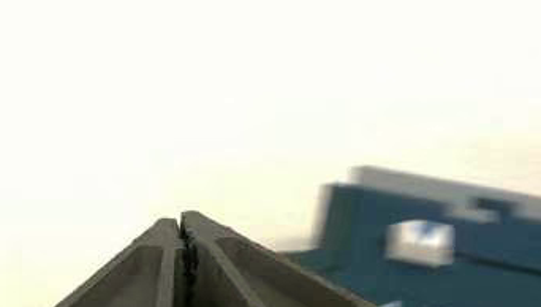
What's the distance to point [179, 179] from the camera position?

15.0 inches

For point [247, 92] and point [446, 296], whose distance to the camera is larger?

point [247, 92]

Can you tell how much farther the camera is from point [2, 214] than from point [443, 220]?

3.4 inches

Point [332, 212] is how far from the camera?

11.1 inches

